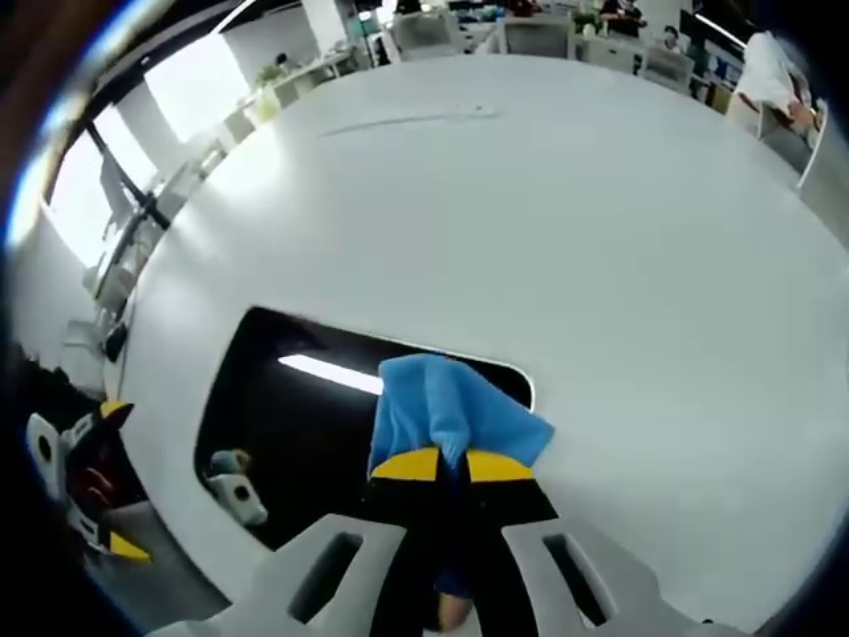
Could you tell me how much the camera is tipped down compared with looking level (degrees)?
60 deg.
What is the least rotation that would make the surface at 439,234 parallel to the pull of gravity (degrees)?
90 deg.
